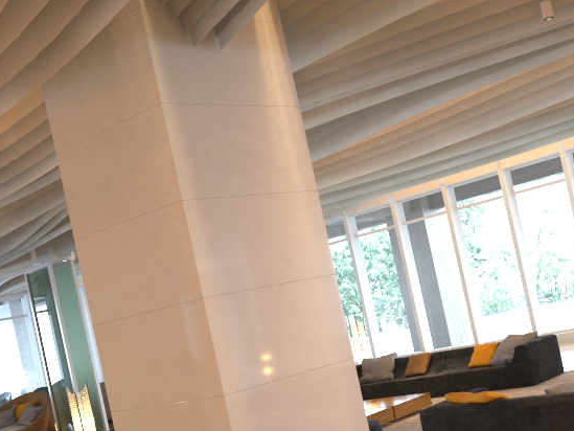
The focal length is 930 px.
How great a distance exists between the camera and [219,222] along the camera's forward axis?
609 centimetres

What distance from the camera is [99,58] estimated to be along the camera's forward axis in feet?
21.0

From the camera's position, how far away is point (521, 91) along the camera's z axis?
37.1 feet

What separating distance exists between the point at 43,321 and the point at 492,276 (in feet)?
27.9

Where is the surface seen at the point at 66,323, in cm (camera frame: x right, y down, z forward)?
(-391, 195, 1698)

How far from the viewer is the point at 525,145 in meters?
15.4

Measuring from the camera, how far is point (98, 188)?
257 inches

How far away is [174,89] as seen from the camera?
6.09 m

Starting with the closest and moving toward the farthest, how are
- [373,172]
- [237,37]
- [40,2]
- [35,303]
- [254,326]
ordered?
1. [40,2]
2. [254,326]
3. [237,37]
4. [373,172]
5. [35,303]

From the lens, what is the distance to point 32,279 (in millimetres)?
17007

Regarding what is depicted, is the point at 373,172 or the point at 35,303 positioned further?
the point at 35,303

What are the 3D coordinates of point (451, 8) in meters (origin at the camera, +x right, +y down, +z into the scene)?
(1.33, -1.66, 7.51)

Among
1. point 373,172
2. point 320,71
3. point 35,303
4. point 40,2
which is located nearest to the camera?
point 40,2

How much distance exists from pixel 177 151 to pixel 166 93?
0.37 meters

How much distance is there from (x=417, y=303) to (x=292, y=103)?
13.1 m

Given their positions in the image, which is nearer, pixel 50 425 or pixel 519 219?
pixel 519 219

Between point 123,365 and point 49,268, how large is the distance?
34.0 ft

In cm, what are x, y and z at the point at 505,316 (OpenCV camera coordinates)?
(432, 199, 1797)

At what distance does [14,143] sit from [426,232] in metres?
11.4

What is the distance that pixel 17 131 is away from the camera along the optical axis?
8.88 meters

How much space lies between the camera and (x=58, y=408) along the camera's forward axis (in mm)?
16836

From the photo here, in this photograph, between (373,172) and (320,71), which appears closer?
(320,71)

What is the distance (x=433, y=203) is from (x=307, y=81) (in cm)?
1093
